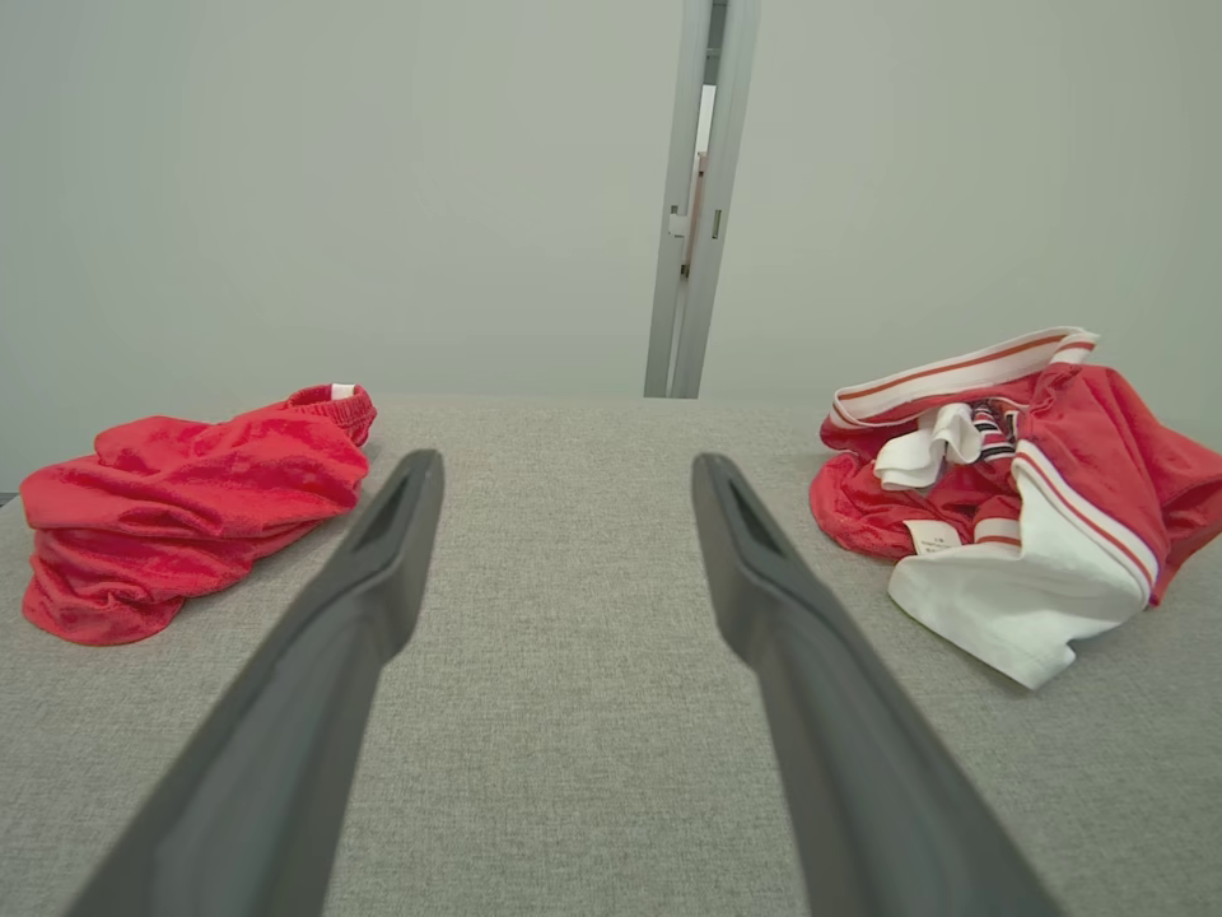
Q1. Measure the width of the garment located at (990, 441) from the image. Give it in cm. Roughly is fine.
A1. Somewhere near 17 centimeters.

